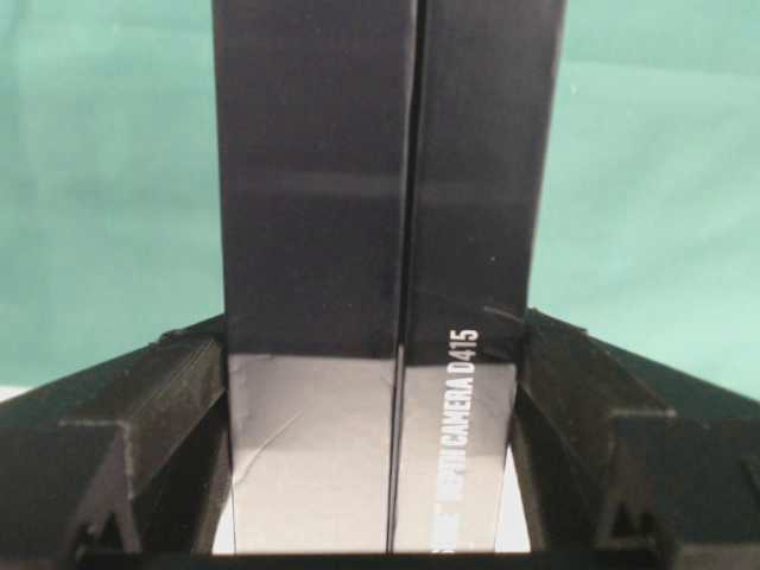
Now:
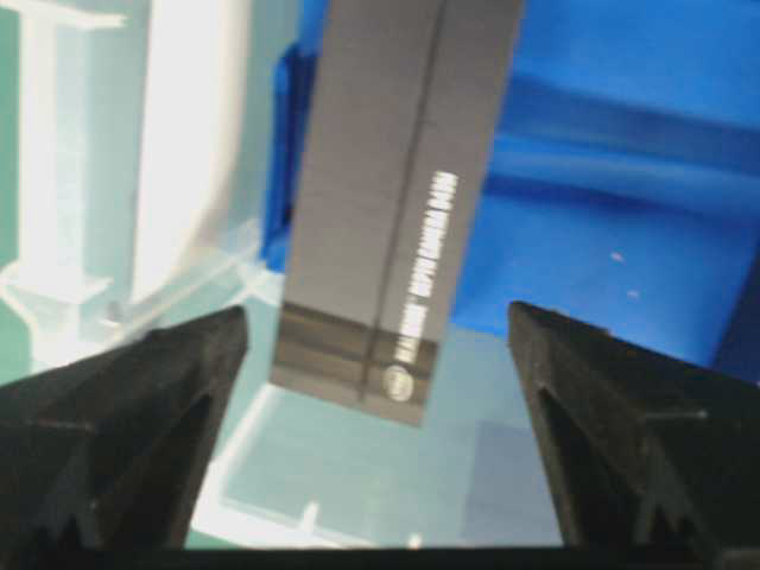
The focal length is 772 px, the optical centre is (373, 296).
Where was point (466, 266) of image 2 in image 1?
out of view
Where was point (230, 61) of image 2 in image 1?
out of view
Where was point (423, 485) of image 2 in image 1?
out of view
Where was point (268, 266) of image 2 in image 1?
out of view
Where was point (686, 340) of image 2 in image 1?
out of view
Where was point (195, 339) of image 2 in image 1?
on the gripper
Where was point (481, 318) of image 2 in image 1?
out of view
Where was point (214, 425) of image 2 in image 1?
on the gripper
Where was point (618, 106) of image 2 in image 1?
out of view
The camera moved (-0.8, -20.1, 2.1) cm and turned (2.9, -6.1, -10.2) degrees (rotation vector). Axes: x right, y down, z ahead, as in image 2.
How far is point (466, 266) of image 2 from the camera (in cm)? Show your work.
In image 1: out of view, so can't triangulate
Depth: about 31.5 cm
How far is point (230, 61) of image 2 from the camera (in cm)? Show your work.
In image 1: out of view, so can't triangulate
Depth: about 25.5 cm
